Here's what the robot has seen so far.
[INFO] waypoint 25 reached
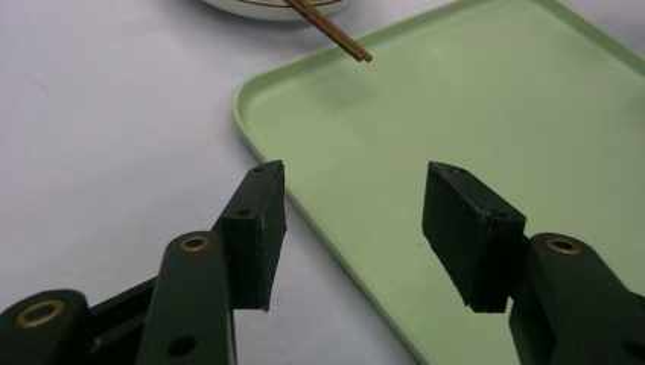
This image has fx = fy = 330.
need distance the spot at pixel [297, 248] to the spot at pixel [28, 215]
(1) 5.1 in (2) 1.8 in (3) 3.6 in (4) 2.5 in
1
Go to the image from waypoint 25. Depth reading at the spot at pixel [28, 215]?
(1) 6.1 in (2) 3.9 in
1
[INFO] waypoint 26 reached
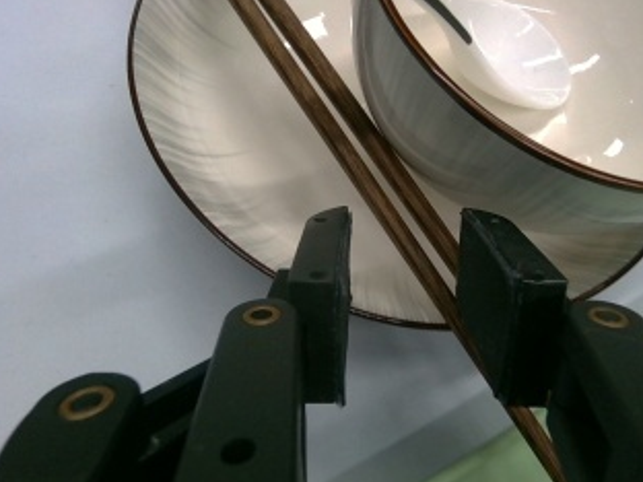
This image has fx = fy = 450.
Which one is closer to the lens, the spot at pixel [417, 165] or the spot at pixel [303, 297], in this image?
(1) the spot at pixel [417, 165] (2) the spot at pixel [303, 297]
2
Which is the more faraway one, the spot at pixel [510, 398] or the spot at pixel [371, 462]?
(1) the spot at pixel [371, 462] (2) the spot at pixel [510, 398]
1
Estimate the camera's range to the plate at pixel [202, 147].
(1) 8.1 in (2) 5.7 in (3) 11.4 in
2
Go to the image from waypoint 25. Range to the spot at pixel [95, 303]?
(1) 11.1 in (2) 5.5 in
2
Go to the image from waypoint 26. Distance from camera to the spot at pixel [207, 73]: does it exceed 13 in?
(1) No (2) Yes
1
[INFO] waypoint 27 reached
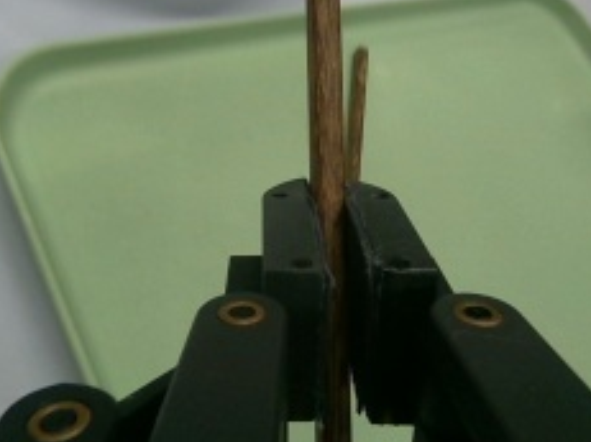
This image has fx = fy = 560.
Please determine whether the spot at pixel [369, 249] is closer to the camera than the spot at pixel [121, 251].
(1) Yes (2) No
1
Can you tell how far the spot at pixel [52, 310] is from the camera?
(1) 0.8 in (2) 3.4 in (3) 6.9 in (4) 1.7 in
3
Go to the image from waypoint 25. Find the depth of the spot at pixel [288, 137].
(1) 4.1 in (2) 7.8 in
2
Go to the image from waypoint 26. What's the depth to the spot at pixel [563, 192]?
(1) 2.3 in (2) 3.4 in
2
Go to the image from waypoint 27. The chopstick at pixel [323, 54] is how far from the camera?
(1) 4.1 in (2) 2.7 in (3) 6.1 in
1
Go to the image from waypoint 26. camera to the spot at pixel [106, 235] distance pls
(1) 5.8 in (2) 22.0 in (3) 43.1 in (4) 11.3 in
1
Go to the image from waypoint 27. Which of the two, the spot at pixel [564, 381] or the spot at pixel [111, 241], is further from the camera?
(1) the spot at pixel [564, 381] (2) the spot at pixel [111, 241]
2
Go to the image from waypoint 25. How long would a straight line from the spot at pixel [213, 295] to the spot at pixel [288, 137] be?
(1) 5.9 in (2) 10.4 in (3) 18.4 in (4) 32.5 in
1
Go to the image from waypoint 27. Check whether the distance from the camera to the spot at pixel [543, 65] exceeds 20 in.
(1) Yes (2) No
2
